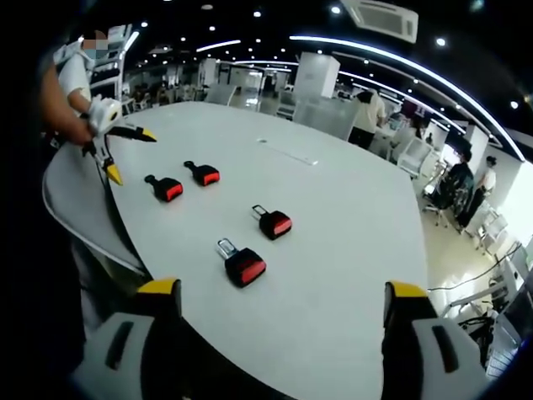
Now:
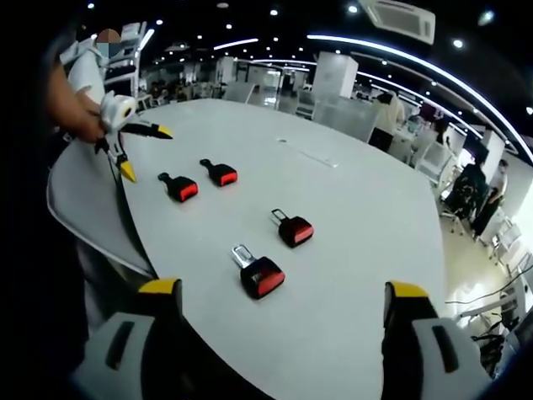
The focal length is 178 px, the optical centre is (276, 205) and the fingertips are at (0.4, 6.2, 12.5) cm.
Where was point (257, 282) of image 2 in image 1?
[240, 272]
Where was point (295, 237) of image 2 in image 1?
[275, 230]
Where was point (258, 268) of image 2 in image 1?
[241, 258]
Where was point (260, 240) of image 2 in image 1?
[242, 234]
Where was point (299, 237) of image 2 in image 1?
[278, 229]
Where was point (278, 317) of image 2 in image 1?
[264, 306]
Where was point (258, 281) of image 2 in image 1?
[241, 271]
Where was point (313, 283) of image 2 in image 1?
[294, 272]
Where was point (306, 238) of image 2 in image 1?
[286, 231]
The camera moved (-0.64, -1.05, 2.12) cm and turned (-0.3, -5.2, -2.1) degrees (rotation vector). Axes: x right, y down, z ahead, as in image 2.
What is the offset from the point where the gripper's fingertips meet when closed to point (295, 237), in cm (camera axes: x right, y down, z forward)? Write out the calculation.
Same point in image 1: (275, 230)
Lens distortion: small
With the camera's turn undone = (275, 230) rotated by (0.3, 5.2, 2.1) degrees = (290, 229)
Parallax in y = 229 - 237 = -8 px, too small to triangulate
Estimated depth ≈ 29.0 cm
Right of the camera ≈ 3.3 cm
Down from the camera ≈ 5.4 cm
Offset = (right, down, depth) - fingertips = (3.3, 5.4, 29.0) - (0.4, 6.2, 12.5) = (2.9, -0.8, 16.5) cm
Would the fingertips close on that exact spot? no
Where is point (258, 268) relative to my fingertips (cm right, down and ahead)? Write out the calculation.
Same point in image 1: (241, 258)
Lens distortion: small
With the camera's turn undone = (241, 258) rotated by (0.3, 5.2, 2.1) degrees = (256, 255)
Parallax in y = 255 - 268 = -13 px
Pixels from centre = 255 - 205 = 50 px
Depth = (focal length * move down - pixels from centre * move ahead) / parallax = (178 * (-1.05) - 50 * 2.12) / (-13) = (-186.9 - 106) / (-13) = -292.9 / (-13) = 22.5 cm
Right of the camera ≈ -2.3 cm
Down from the camera ≈ 8.4 cm
Offset = (right, down, depth) - fingertips = (-2.3, 8.4, 22.5) - (0.4, 6.2, 12.5) = (-2.7, 2.2, 10.0) cm
Would the fingertips close on that exact spot? no
